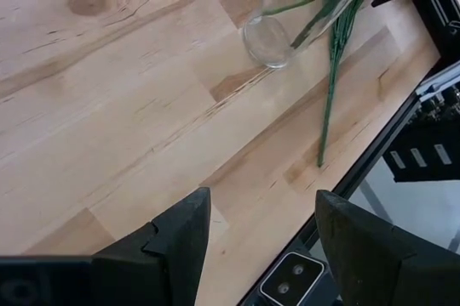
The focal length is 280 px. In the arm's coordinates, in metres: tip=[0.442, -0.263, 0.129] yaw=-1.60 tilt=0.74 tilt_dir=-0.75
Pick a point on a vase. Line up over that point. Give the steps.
Vase: pixel (286, 22)
Where the gripper would land: (176, 204)
Gap right in the picture ≈ 0.104 m
Gap up in the picture ≈ 0.184 m
Picture right, in the arm's axes = (cos(yaw), sin(yaw)) = (cos(-1.60), sin(-1.60)) = (-0.029, -1.000)
Picture up, in the arm's axes = (-sin(yaw), cos(yaw)) = (1.000, -0.029)
Move = gap right × picture right + gap up × picture up = 0.104 × (-0.029, -1.000) + 0.184 × (1.000, -0.029) = (0.181, -0.109) m
Target = tip + move = (0.442, -0.263) + (0.181, -0.109) = (0.623, -0.372) m
Distance to move = √(0.181² + (-0.109)²) = 0.211 m
Lined up before the move (within 0.02 m)? 0.211 ≥ 0.02, so no
